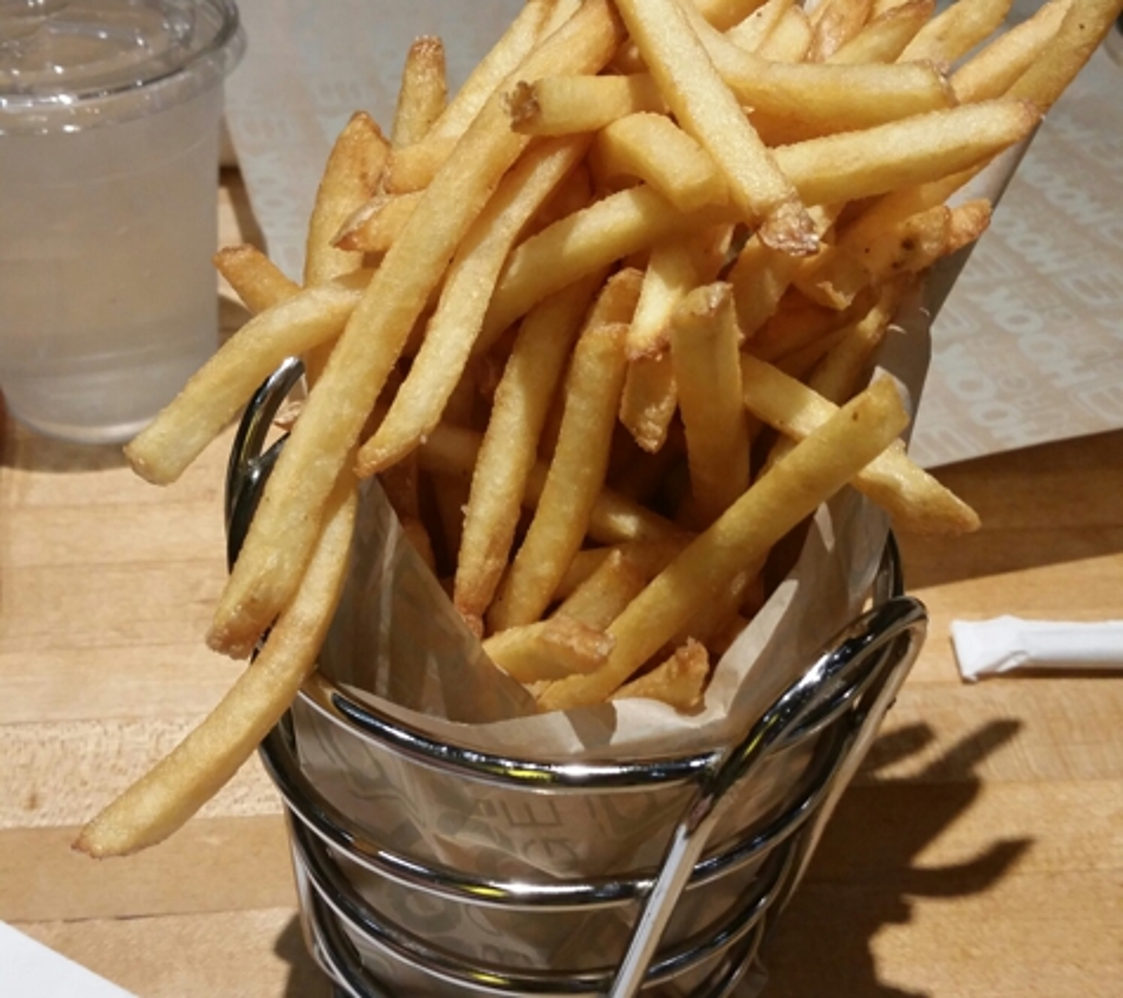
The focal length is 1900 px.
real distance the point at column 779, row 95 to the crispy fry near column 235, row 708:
127 millimeters
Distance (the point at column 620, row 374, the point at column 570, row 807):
70 millimeters
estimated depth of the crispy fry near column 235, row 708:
285 millimeters
